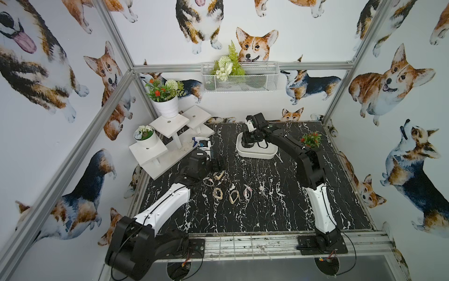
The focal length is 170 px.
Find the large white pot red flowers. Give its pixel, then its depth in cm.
(164, 96), 86.1 cm
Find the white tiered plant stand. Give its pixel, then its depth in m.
(178, 132), 1.192 m
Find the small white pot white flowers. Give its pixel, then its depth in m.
(145, 136), 0.859 m
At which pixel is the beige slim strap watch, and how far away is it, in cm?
(233, 201), 85.9 cm
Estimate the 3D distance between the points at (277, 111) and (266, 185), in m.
0.545
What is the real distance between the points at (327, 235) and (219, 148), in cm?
70.1
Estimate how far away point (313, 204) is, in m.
0.657
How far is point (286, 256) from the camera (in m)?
0.740
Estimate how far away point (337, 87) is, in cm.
108.1
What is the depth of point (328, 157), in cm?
106.2
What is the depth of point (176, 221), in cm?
82.7
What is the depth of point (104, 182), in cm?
73.7
